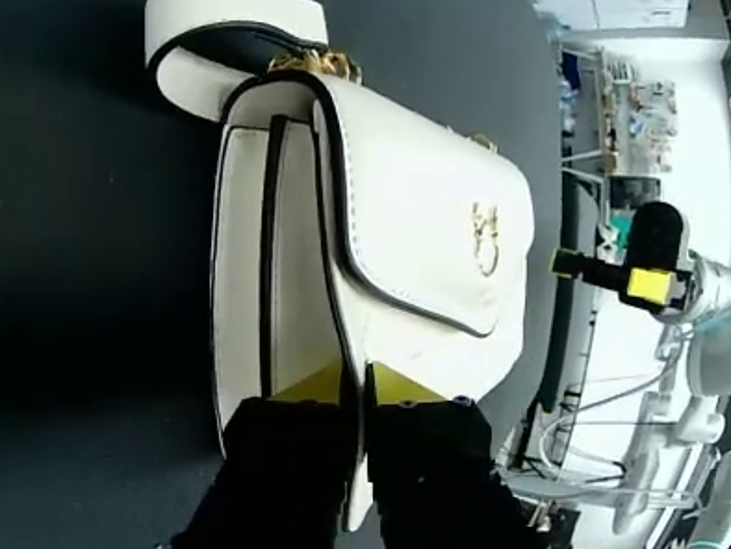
Compute the depth of the bag at [396, 212] in camera coordinates. (Unit: cm) Roughly is fine. Tell me briefly.
11 centimeters.
Determine whether the spot at [75, 41] is positioned at a distance of less than 20 centimeters from the camera.
Yep
Quick one: the folded strap at [230, 15] nearer the lens than the spot at [312, 349]?
Yep
Which sits in front relative to the camera, the spot at [290, 368] or the spot at [338, 169]? Answer in a sentence.
It looks like the spot at [338, 169] is nearer.
Estimate the true distance between the bag at [396, 212] and the spot at [338, 169]. (Unit: cm) Roughly is fine. Tell me briefly.
Roughly 2 centimeters in a straight line.
Of the spot at [616, 2] and the spot at [383, 280], which lies nearer to the camera? Tell me briefly.
Should be the spot at [383, 280].
Give me the range from the camera to the spot at [245, 151]. (Unit: cm) Roughly is fine. Tell me briefly.
Depth: 12 centimeters.
